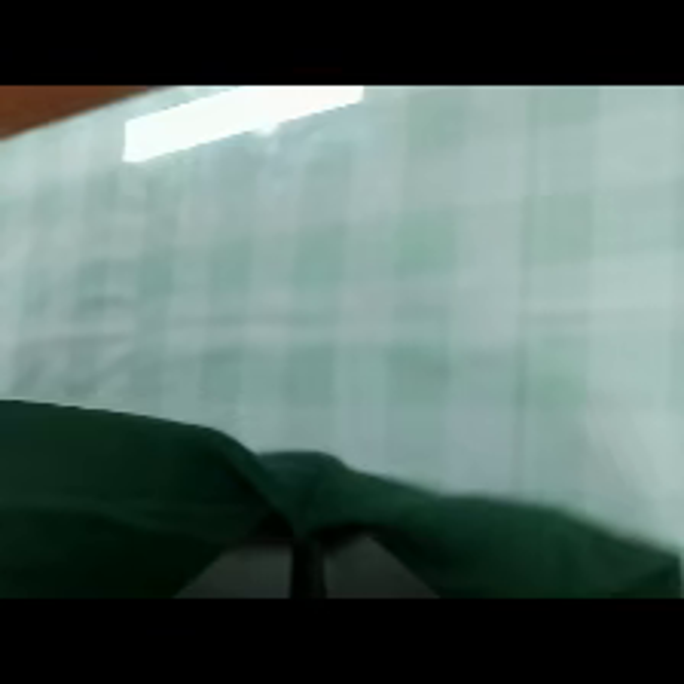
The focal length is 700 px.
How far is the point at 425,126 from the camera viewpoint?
439mm

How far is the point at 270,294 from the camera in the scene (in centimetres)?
48.7

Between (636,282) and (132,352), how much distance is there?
34.9 centimetres

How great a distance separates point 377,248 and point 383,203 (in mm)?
30

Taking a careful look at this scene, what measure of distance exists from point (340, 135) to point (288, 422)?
0.20 m

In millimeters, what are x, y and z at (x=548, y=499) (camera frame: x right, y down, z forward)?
(131, 62, 367)

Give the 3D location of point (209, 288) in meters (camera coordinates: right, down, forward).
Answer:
(-0.064, -0.067, 0.513)

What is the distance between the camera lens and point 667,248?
1.174 ft

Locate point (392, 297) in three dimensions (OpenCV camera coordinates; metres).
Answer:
(0.060, -0.052, 0.438)

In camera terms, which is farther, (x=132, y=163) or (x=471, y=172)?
(x=132, y=163)

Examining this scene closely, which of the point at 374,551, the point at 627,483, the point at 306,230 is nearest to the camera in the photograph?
the point at 374,551

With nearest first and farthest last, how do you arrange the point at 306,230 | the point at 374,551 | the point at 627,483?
the point at 374,551 → the point at 627,483 → the point at 306,230

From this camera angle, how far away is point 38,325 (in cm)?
60.5

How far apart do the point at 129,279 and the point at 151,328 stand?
1.94 inches

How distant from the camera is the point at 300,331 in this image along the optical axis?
467 millimetres

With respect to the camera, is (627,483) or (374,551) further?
(627,483)

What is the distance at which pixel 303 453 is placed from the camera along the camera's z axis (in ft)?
1.47

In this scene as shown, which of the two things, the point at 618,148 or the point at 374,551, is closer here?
the point at 374,551

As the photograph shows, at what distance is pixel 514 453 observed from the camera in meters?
0.38

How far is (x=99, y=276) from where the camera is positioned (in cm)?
57.4

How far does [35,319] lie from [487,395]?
0.40 meters

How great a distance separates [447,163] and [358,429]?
17.2 centimetres

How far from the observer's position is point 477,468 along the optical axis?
0.39 meters
